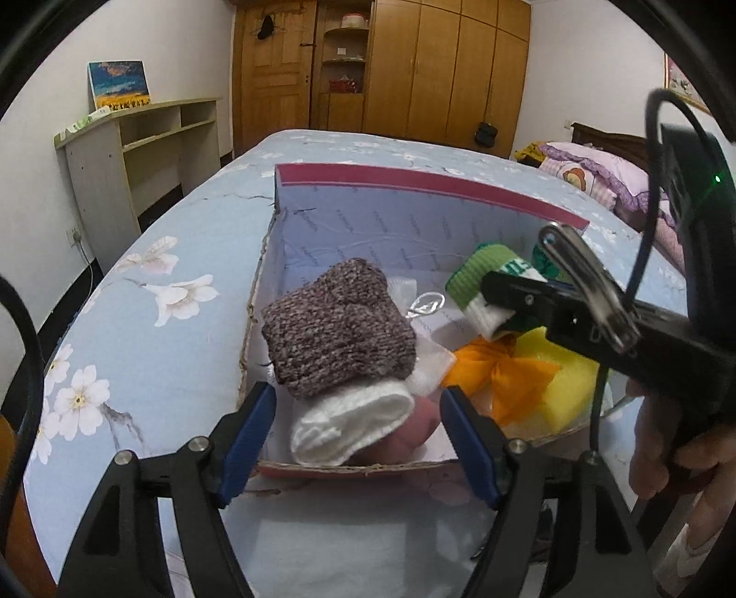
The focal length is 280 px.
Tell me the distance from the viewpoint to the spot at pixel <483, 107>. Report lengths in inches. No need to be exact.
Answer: 80 inches
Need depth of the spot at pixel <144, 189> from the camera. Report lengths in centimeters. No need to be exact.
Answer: 124 centimeters
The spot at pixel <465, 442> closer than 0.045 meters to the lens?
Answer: No
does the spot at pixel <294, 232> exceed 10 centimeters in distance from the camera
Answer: Yes
